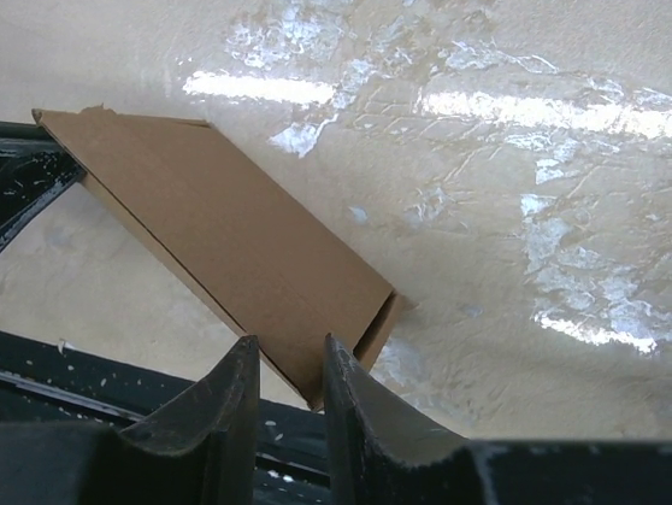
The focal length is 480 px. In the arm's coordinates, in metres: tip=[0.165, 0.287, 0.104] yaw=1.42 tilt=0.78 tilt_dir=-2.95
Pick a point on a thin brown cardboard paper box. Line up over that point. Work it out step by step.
Thin brown cardboard paper box: pixel (231, 234)
Spot straight below the gripper: (304, 337)
Gap right in the image ≈ -0.033 m
Gap up in the image ≈ 0.035 m
Image right, in the arm's axes = (cos(yaw), sin(yaw)) = (cos(1.42), sin(1.42)) = (0.150, 0.989)
Image up, in the arm's axes = (-sin(yaw), cos(yaw)) = (-0.989, 0.150)
Move = gap right × image right + gap up × image up = -0.033 × (0.150, 0.989) + 0.035 × (-0.989, 0.150) = (-0.040, -0.027) m
Target = tip + move = (0.165, 0.287) + (-0.040, -0.027) = (0.125, 0.260) m
Length of the move = √((-0.040)² + (-0.027)²) = 0.048 m
Already lined up (within 0.02 m)? 0.048 ≥ 0.02, so no
